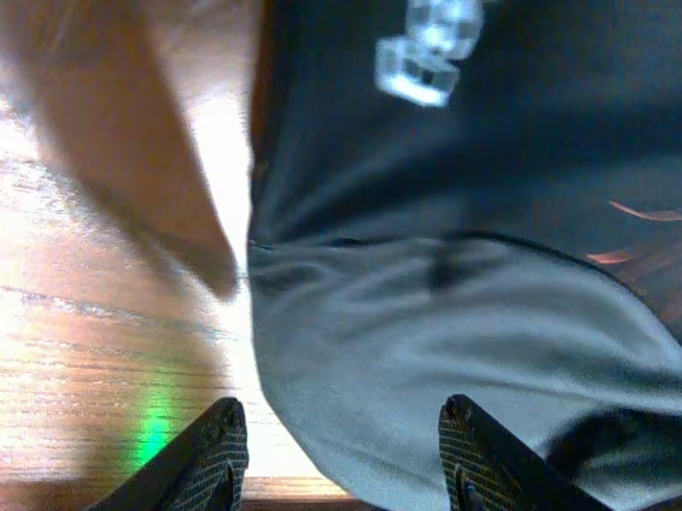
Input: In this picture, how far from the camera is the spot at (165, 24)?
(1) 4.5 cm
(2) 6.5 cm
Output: (2)
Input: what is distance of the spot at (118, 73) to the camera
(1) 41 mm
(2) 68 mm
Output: (2)
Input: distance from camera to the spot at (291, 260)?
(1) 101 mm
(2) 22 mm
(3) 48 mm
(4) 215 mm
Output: (1)
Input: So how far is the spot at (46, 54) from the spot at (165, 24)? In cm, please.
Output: 1.7 cm
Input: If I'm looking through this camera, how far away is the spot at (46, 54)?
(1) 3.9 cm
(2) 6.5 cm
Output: (2)
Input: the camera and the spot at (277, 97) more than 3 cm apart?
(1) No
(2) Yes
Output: (2)
